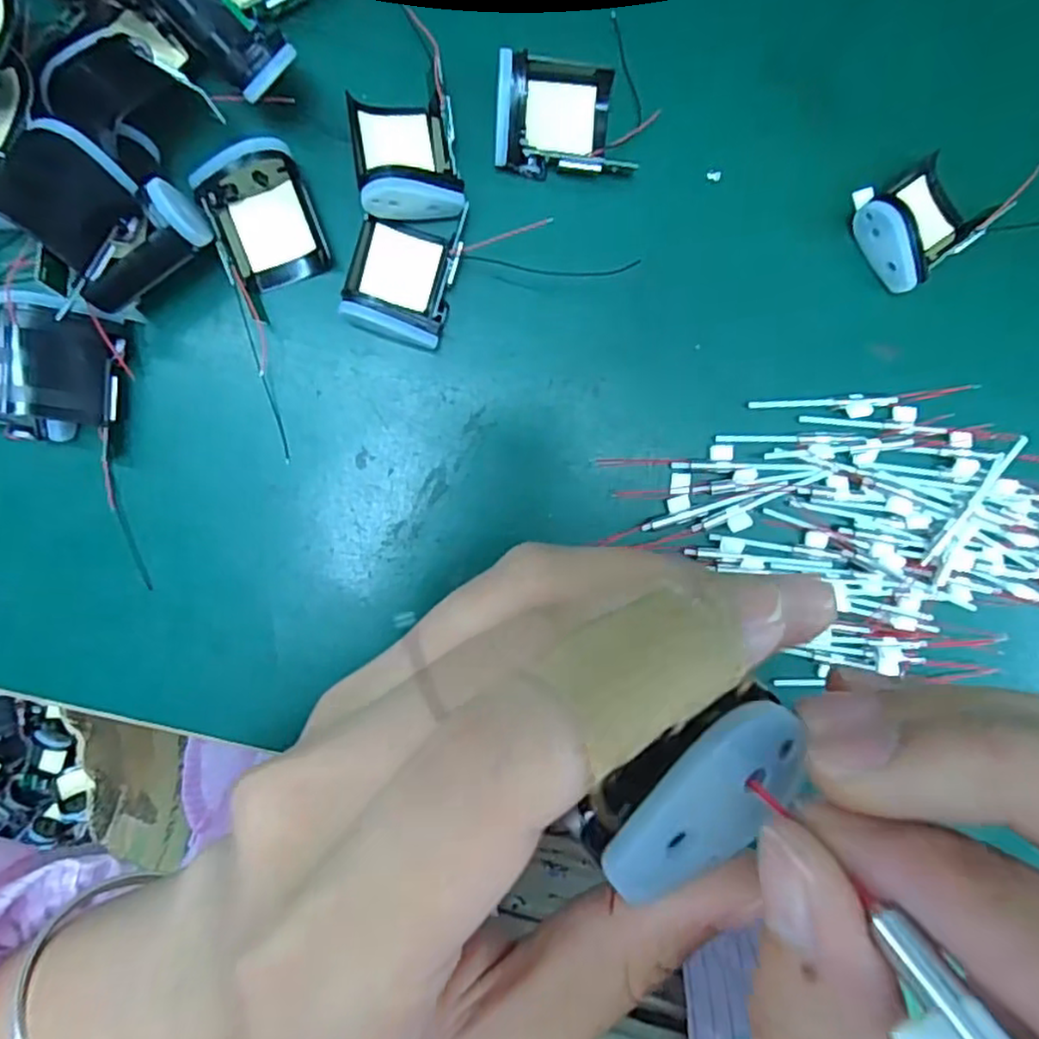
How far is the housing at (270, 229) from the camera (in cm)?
24.1
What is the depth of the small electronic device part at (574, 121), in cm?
24.6
